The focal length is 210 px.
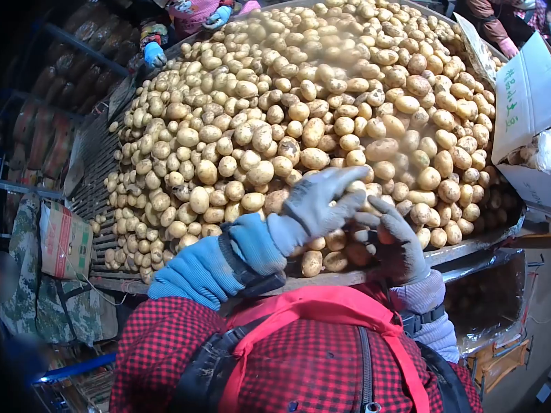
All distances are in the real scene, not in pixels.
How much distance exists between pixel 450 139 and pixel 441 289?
1.044 feet

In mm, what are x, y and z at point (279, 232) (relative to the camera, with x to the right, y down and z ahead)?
(5, 36, 287)

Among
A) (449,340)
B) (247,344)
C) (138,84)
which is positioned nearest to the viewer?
(247,344)

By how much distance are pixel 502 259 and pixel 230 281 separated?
2.030 ft

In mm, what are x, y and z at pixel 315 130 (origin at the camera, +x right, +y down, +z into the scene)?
(84, -163, 431)

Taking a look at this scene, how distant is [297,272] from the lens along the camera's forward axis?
18.79 inches

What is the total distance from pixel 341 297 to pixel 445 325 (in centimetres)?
23.7

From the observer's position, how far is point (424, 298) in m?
0.262

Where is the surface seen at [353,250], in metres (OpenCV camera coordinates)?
(0.157, 0.090, 0.404)

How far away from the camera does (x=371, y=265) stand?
0.379 metres

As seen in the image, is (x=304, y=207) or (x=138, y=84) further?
(x=138, y=84)

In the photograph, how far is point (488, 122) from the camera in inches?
11.47

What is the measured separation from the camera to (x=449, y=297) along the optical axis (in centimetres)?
49.0

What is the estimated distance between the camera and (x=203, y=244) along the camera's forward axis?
0.285 meters

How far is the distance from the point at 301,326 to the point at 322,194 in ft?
0.814

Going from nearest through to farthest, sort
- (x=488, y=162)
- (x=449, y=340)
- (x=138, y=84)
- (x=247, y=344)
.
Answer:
(x=247, y=344), (x=449, y=340), (x=488, y=162), (x=138, y=84)

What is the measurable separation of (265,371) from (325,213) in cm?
20.9

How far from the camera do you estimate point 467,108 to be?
305 millimetres

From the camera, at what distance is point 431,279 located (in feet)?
0.883

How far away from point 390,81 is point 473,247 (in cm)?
43.3

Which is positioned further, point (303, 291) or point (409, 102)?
point (409, 102)

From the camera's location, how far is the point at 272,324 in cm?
18.1
